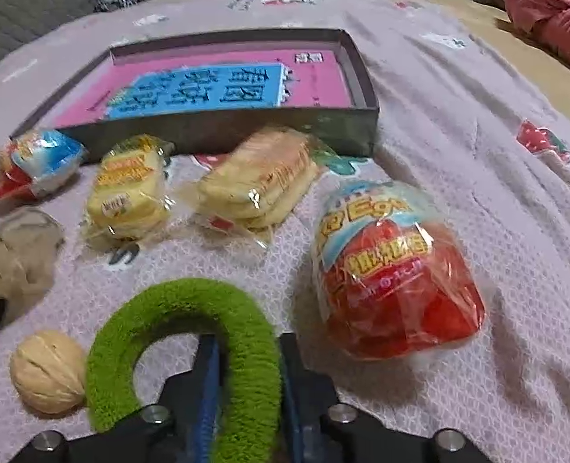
<question>Checking: how far is pixel [507, 346] from my camera right now? Round it. Say it as you would aloud.</question>
<answer>Five inches.</answer>
<question>Checking: how far is pixel [293, 85] from my camera right now? Round it. Say it as you would aloud.</question>
<answer>Thirteen inches.</answer>
<question>Checking: how far is pixel [244, 92] from my camera right now? Round it. Say it as you would aloud.</question>
<answer>Twelve inches.</answer>
<question>Checking: how far is pixel [187, 200] from my camera right now? Round it. Say it as you would aloud.</question>
<answer>Eight inches.</answer>
